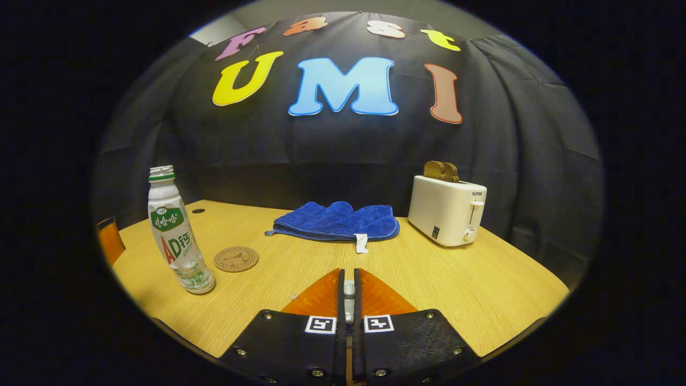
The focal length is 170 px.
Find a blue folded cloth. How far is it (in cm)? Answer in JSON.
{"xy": [335, 221], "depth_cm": 39.0}
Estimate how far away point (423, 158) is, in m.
0.543
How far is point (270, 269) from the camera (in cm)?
23.1
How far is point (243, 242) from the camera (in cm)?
30.4
